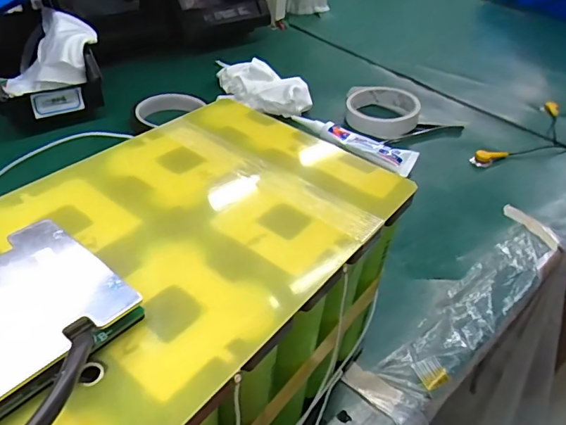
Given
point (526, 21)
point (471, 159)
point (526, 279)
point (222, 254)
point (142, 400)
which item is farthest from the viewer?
point (526, 21)

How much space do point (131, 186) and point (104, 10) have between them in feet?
1.842

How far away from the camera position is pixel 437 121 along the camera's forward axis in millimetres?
602

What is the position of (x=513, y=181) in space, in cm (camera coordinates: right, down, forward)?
(25.4, -3.5, 50.5)

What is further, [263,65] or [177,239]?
[263,65]

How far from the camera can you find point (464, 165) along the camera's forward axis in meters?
0.525

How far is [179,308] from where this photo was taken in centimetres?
16.9

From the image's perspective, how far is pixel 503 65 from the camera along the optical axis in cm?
98.9

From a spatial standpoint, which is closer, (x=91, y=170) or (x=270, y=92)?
(x=91, y=170)

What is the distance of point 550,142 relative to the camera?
56.5cm

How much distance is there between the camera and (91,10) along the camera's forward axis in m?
0.665

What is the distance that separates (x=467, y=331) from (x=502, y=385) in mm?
249

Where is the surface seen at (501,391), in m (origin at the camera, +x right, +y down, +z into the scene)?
(0.257, 0.211, 0.538)

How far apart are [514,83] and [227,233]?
96.9cm

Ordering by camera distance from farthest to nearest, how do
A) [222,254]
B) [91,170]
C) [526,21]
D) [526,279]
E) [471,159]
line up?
[526,21] > [471,159] > [526,279] > [91,170] > [222,254]

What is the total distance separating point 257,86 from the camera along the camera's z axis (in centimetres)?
55.8

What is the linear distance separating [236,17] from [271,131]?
0.488 meters

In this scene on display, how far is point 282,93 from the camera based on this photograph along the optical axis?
0.545 m

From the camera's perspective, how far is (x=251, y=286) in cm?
18.0

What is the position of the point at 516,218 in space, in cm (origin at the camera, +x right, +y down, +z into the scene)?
(22.8, 0.6, 44.7)

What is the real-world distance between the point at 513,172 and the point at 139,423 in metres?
0.501

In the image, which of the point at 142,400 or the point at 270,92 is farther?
the point at 270,92

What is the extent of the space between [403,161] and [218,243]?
343 millimetres
